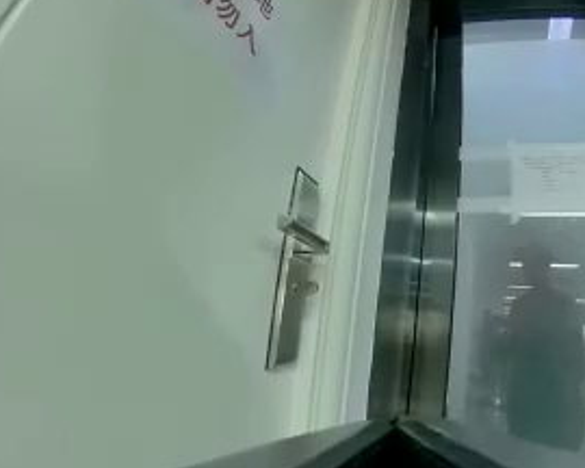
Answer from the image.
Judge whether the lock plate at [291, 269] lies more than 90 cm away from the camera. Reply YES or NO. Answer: NO
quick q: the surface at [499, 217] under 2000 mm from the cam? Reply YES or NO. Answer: YES
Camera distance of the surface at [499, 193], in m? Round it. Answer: 0.81 m
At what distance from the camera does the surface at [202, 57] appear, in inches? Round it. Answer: 15 in
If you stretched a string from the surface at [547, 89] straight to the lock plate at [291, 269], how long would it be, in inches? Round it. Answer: 39 in
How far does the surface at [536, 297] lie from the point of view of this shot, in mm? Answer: 674 mm
